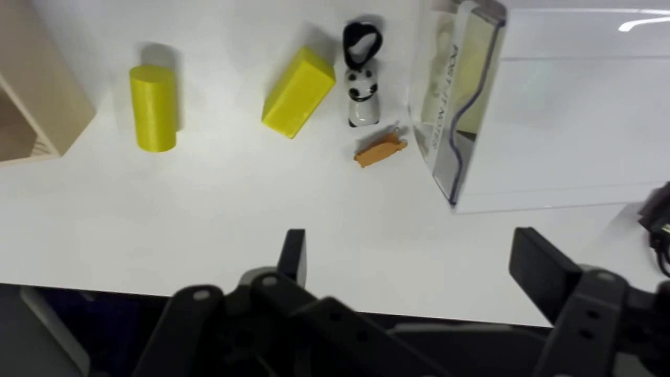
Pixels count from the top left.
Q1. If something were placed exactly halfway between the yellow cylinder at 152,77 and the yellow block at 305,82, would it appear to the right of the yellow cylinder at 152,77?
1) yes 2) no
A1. 1

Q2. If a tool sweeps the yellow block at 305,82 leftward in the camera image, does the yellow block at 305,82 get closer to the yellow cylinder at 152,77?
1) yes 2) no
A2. 1

